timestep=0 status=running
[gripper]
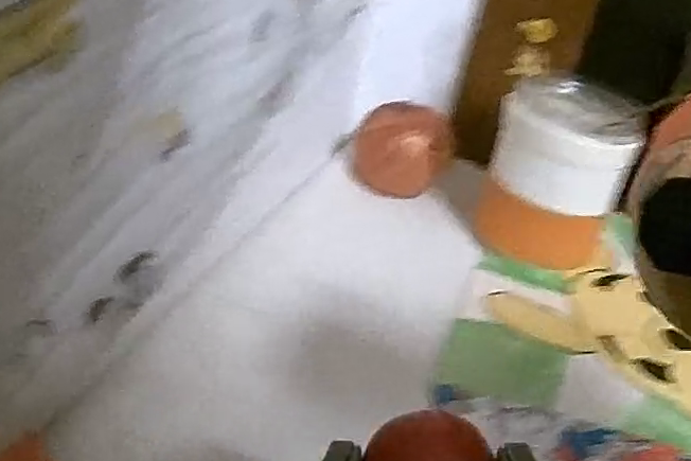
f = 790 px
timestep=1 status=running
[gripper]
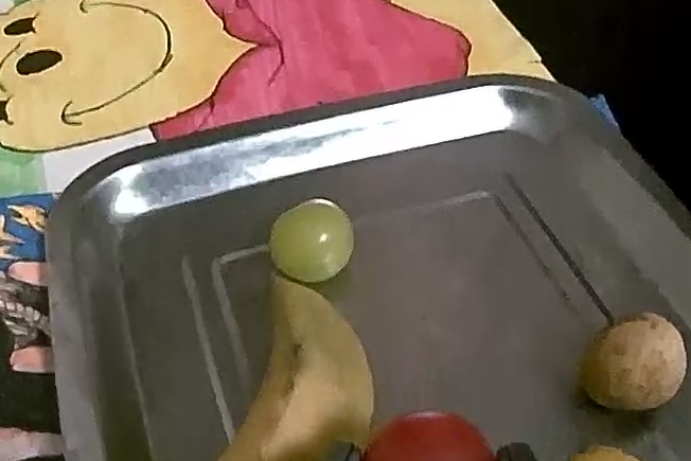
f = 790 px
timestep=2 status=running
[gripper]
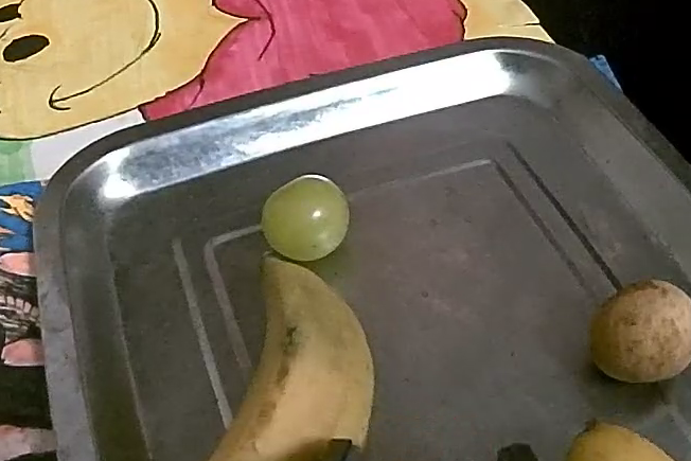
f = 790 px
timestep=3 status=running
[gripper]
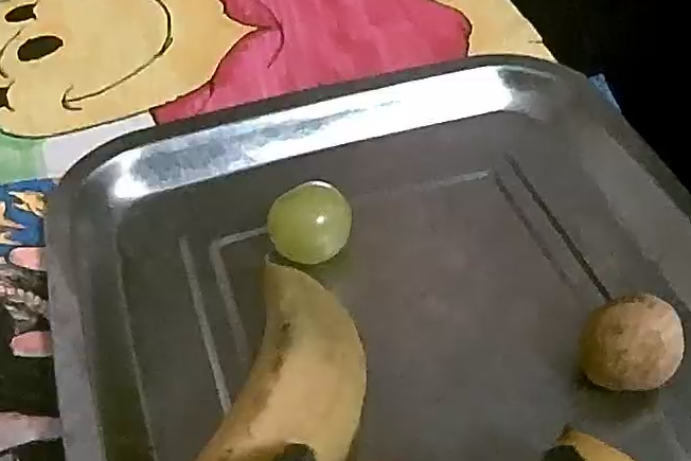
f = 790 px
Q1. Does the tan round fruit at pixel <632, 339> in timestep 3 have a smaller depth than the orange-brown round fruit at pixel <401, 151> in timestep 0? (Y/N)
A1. Y.

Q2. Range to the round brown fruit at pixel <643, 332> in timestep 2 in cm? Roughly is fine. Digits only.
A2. 19

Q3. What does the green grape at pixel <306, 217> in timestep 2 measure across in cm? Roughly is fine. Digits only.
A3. 3

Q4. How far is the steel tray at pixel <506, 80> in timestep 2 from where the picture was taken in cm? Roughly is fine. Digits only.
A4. 29

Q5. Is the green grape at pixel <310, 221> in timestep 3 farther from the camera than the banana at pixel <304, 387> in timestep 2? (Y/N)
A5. Y.

